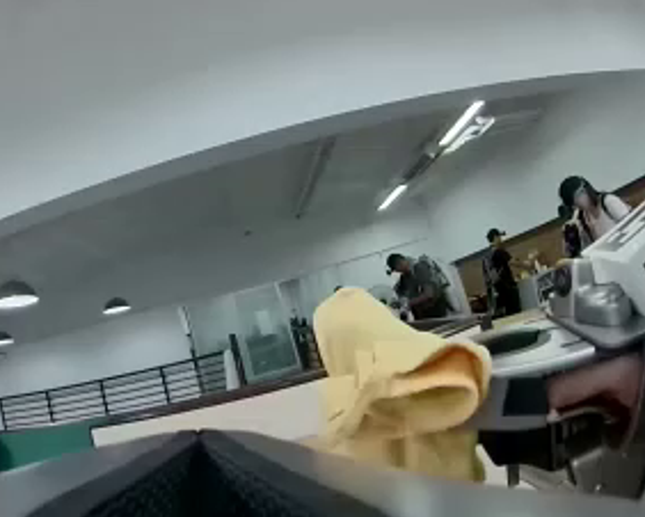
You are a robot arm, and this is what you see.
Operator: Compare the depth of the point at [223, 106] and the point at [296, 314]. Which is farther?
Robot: the point at [296, 314]
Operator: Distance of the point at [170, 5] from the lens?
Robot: 1.78 m
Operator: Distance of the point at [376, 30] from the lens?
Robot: 1.99 m
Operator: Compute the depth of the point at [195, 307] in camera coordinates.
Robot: 7.00 m
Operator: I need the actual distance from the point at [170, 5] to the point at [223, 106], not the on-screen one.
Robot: 0.91 m
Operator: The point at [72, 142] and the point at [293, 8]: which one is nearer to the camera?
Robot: the point at [72, 142]
